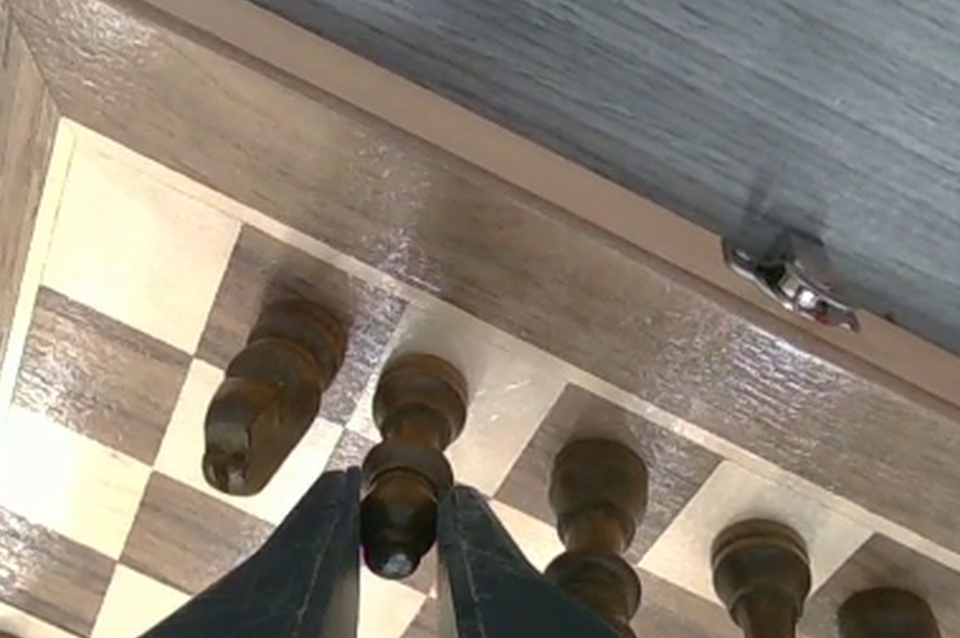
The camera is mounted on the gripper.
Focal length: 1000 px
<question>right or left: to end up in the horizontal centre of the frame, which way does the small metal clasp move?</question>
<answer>left</answer>
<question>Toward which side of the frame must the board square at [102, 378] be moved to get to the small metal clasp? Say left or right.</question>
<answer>right</answer>
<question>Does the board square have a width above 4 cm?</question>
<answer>no</answer>
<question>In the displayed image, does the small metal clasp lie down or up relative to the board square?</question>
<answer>up</answer>
